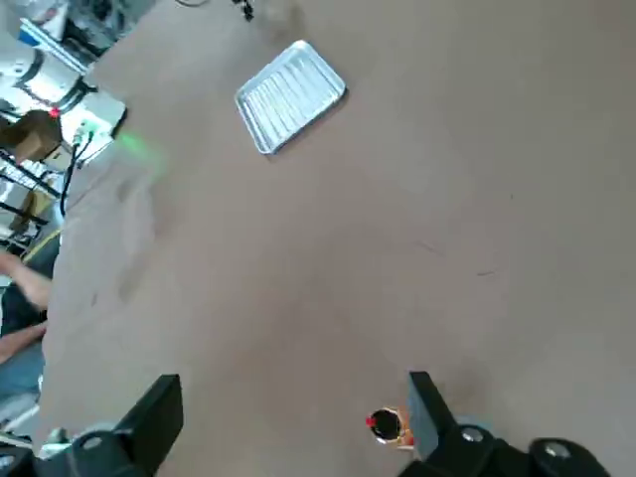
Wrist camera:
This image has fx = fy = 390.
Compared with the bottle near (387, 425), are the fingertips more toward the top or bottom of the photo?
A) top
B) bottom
A) top

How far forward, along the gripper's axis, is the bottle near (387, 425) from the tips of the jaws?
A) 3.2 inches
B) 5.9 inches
B) 5.9 inches

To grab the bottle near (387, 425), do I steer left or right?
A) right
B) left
A) right

